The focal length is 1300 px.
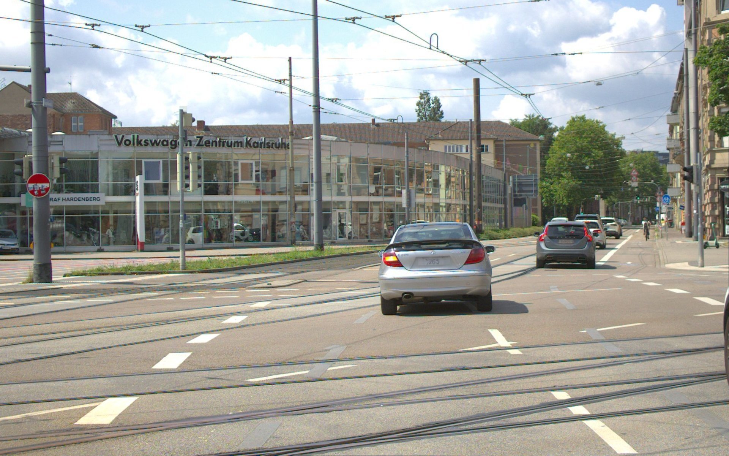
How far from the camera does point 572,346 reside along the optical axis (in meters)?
14.6

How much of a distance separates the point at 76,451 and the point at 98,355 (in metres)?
5.91

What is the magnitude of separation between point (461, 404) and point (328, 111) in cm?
4441

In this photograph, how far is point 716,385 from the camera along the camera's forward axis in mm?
11047

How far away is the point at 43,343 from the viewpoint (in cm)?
1590

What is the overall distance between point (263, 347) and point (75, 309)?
8333mm

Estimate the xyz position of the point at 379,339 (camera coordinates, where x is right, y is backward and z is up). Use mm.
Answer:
(206, -15542, -1379)

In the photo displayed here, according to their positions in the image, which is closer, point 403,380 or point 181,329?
point 403,380

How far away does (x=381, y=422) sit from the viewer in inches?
363

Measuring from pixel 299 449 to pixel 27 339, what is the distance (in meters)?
9.08

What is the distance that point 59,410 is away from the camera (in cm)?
1006

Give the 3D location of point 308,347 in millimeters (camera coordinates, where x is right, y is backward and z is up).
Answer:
(-615, -14769, -1399)

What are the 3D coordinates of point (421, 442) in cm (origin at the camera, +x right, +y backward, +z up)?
(39, -846, -142)

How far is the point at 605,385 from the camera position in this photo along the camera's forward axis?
11297mm

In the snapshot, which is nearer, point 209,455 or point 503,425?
point 209,455

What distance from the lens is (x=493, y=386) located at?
11.3m

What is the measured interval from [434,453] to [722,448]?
1787mm

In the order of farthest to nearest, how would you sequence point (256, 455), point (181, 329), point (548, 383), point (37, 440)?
point (181, 329) → point (548, 383) → point (37, 440) → point (256, 455)

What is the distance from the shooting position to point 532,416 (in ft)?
31.6

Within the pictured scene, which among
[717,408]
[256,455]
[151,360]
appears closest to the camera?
[256,455]

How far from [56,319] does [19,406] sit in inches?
393

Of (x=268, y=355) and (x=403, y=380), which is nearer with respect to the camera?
(x=403, y=380)

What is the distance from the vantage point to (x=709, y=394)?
35.0ft
